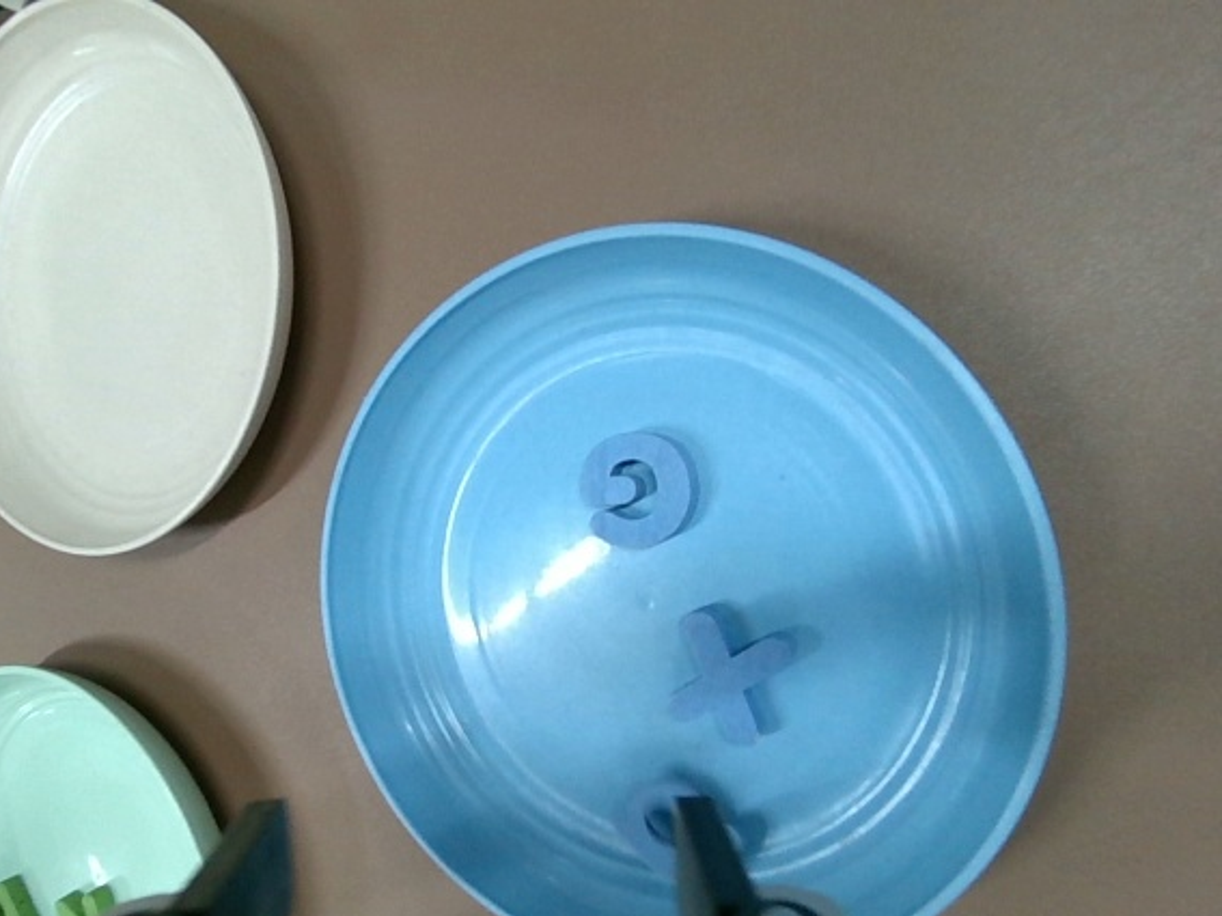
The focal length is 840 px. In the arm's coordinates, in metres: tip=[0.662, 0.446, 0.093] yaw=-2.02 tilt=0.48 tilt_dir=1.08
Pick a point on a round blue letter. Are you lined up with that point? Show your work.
Round blue letter: pixel (643, 492)
Spot straight below the gripper: (628, 707)
Error right in the picture ≈ 0.004 m
Error up in the picture ≈ 0.060 m
Picture right, in the arm's axes = (cos(yaw), sin(yaw)) = (cos(-2.02), sin(-2.02)) = (-0.434, -0.901)
Picture up, in the arm's axes = (-sin(yaw), cos(yaw)) = (0.901, -0.434)
Move = error right × picture right + error up × picture up = 0.004 × (-0.434, -0.901) + 0.060 × (0.901, -0.434) = (0.052, -0.030) m
Goal = tip + move = (0.662, 0.446) + (0.052, -0.030) = (0.714, 0.416) m
Distance to move = √(0.052² + (-0.030)²) = 0.060 m
Lined up (within 0.02 m)? 0.060 ≥ 0.02, so no
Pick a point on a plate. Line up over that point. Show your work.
Plate: pixel (488, 733)
Spot straight below the gripper: (628, 707)
Error right in the picture ≈ -0.047 m
Error up in the picture ≈ -0.015 m
Picture right, in the arm's axes = (cos(yaw), sin(yaw)) = (cos(-2.02), sin(-2.02)) = (-0.434, -0.901)
Picture up, in the arm's axes = (-sin(yaw), cos(yaw)) = (0.901, -0.434)
Move = error right × picture right + error up × picture up = -0.047 × (-0.434, -0.901) + (-0.015) × (0.901, -0.434) = (0.007, 0.049) m
Goal = tip + move = (0.662, 0.446) + (0.007, 0.049) = (0.669, 0.495) m
Distance to move = √(0.007² + 0.049²) = 0.049 m
Lined up before the move (within 0.02 m)? 0.049 ≥ 0.02, so no
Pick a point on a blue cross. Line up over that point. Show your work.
Blue cross: pixel (729, 675)
Spot straight below the gripper: (628, 707)
Error right in the picture ≈ 0.029 m
Error up in the picture ≈ 0.013 m
Picture right, in the arm's axes = (cos(yaw), sin(yaw)) = (cos(-2.02), sin(-2.02)) = (-0.434, -0.901)
Picture up, in the arm's axes = (-sin(yaw), cos(yaw)) = (0.901, -0.434)
Move = error right × picture right + error up × picture up = 0.029 × (-0.434, -0.901) + 0.013 × (0.901, -0.434) = (-0.001, -0.032) m
Goal = tip + move = (0.662, 0.446) + (-0.001, -0.032) = (0.661, 0.414) m
Distance to move = √((-0.001)² + (-0.032)²) = 0.032 m
Lined up before the move (within 0.02 m)? 0.032 ≥ 0.02, so no
